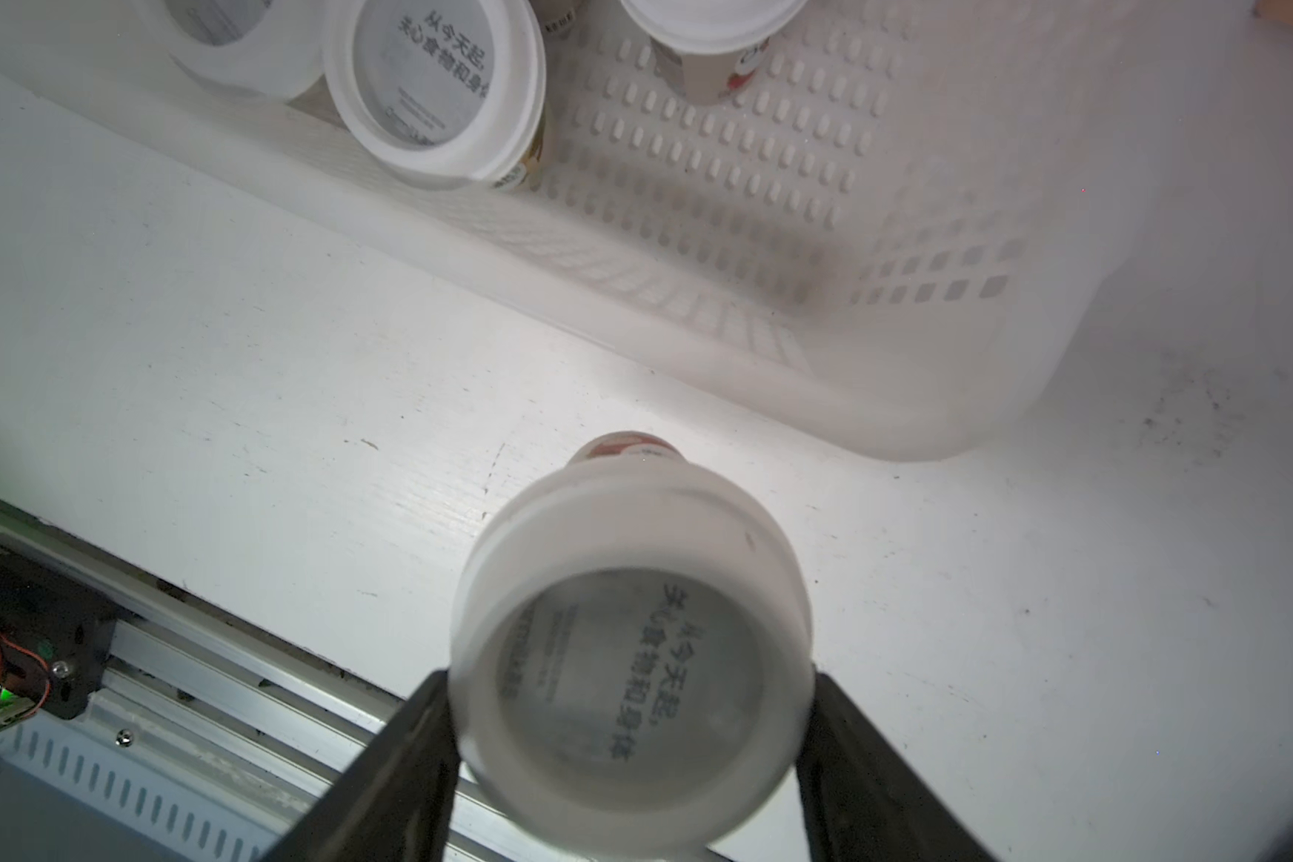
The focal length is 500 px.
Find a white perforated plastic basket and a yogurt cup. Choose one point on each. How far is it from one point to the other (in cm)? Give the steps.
White perforated plastic basket: pixel (845, 245), depth: about 22.3 cm
Yogurt cup: pixel (632, 671), depth: about 8.8 cm
Offset across the image: about 15.0 cm
Depth offset = 22.3 - 8.8 = 13.5 cm
Straight-line distance = sqrt(offset across the image^2 + depth offset^2) = sqrt(15.0^2 + 13.5^2) = 20.2 cm
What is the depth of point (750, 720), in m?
0.087
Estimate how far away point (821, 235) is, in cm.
22.5
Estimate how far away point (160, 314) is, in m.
0.271
